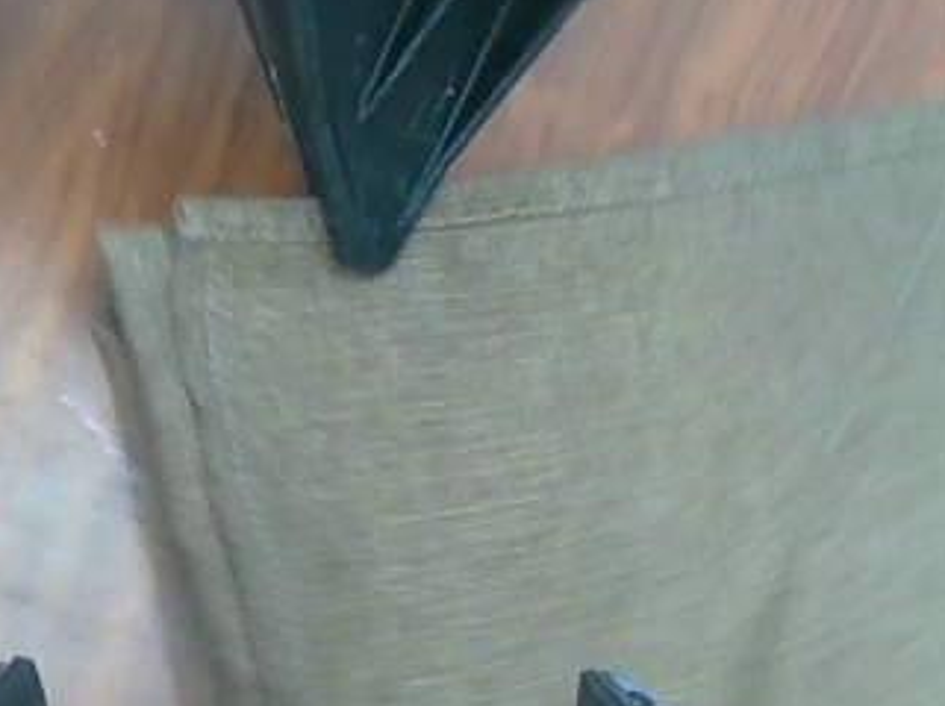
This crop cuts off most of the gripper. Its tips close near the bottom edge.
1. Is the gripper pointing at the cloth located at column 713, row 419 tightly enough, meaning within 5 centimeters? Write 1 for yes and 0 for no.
0
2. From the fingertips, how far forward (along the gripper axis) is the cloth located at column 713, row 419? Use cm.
11.8
